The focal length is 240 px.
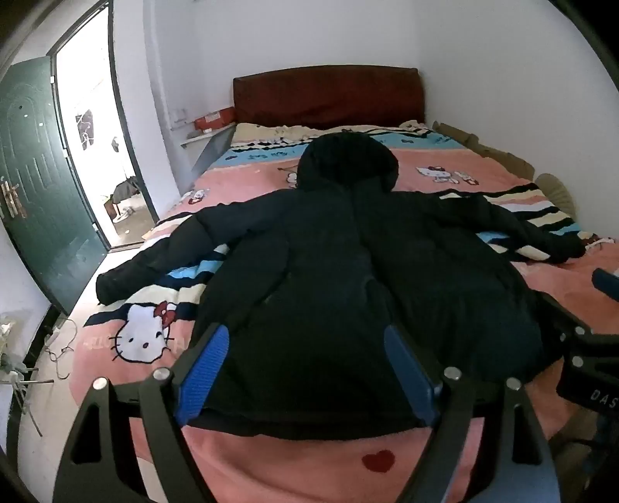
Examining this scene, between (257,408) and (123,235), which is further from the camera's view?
(123,235)

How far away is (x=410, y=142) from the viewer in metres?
1.208

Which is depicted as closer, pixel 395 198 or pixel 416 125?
pixel 395 198

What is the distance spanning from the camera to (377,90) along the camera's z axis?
1.402 m

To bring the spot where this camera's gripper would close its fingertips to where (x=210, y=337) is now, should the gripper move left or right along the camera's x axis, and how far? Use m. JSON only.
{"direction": "left", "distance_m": 0.042}

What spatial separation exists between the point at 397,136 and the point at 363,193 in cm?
101.2

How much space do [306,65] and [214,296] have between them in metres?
1.866

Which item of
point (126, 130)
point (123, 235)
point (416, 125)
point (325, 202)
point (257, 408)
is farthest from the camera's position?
point (123, 235)

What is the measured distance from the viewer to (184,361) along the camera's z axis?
0.077 m

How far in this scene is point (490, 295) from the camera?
0.714 feet

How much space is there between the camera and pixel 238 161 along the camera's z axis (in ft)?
3.958

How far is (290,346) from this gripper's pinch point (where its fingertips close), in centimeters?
10.2

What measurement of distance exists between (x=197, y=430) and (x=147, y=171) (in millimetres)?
1542

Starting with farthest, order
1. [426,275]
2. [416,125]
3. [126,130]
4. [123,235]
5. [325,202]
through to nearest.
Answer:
[123,235], [416,125], [126,130], [325,202], [426,275]

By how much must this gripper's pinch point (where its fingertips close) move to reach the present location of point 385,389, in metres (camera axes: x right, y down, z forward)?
(0.067, 0.074, 0.040)

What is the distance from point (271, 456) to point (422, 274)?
0.286m

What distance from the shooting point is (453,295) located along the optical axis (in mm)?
230

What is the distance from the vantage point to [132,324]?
0.340 metres

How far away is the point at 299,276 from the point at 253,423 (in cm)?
20.6

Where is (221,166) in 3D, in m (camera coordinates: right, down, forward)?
(-0.454, -0.507, 1.166)

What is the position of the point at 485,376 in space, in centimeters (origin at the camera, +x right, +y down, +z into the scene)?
(16.8, 10.9, 15.4)

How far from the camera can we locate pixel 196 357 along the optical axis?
80 mm

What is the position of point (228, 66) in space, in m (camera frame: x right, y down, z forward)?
(-0.613, -1.540, 1.347)

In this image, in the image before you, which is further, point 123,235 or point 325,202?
point 123,235

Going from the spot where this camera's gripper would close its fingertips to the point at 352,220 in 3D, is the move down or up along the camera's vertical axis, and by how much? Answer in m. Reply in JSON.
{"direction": "up", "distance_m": 0.121}

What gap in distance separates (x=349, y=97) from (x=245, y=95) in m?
0.782

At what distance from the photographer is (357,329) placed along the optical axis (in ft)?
0.733
